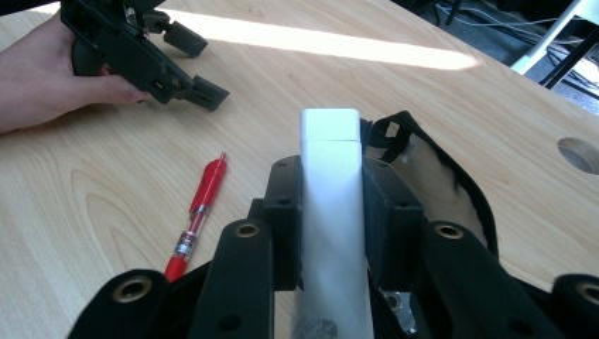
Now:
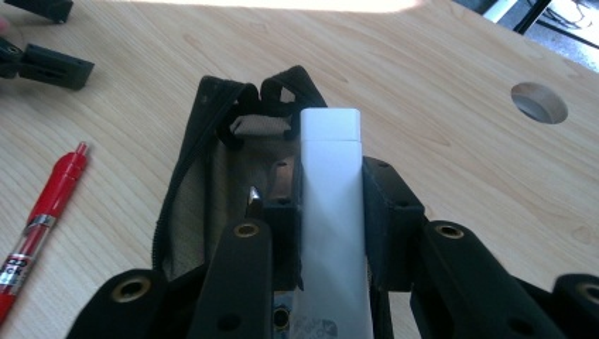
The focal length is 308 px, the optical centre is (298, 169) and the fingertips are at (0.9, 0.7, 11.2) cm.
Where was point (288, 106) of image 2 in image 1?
[389, 140]
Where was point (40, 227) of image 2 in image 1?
[200, 214]
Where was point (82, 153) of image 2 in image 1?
[224, 160]
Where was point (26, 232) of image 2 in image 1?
[191, 217]
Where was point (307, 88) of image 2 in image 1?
[412, 128]
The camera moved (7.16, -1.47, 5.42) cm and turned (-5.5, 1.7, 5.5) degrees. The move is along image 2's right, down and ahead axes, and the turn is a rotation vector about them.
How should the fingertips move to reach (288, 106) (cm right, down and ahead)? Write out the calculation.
Match in image 1: (389, 140)
Lens distortion: small
With the camera's turn undone = (389, 140) rotated by (5.5, -1.7, -5.5) degrees = (376, 102)
Parallax in x = 376 - 288 = 88 px
Pixels from centre = 376 - 298 = 78 px
Depth = (focal length × move right - pixels from centre × move ahead) / parallax = (308 × 7.16 - 78 × 5.42) / 88 = (2205.28 - 422.76) / 88 = 1782.52 / 88 = 20.3 cm
Right of the camera = (x - centre x) × depth / focal length = (288 - 298) × 20.3 / 308 = -0.7 cm
Down from the camera = (y - centre y) × depth / focal length = (106 - 169) × 20.3 / 308 = -4.2 cm
From the fingertips = (right, down, depth) - fingertips = (-0.7, -4.2, 20.3) - (0.9, 0.7, 11.2) = (-1.6, -4.9, 9.1) cm
If I closed now, would that point be between the fingertips? no
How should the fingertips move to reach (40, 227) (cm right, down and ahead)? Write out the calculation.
Match in image 1: (200, 214)
Lens distortion: small
With the camera's turn undone = (200, 214) rotated by (5.5, -1.7, -5.5) degrees = (194, 194)
Parallax in x = 194 - 40 = 154 px
Pixels from centre = 194 - 298 = -104 px
Depth = (focal length × move right - pixels from centre × move ahead) / parallax = (308 × 7.16 - (-104) × 5.42) / 154 = (2205.28 - (-563.68)) / 154 = 2768.96 / 154 = 18.0 cm
Right of the camera ≈ -15.2 cm
Down from the camera ≈ 3.5 cm
From the fingertips = (right, down, depth) - fingertips = (-15.2, 3.5, 18.0) - (0.9, 0.7, 11.2) = (-16.1, 2.8, 6.8) cm
If I closed now, would that point be between the fingertips? no
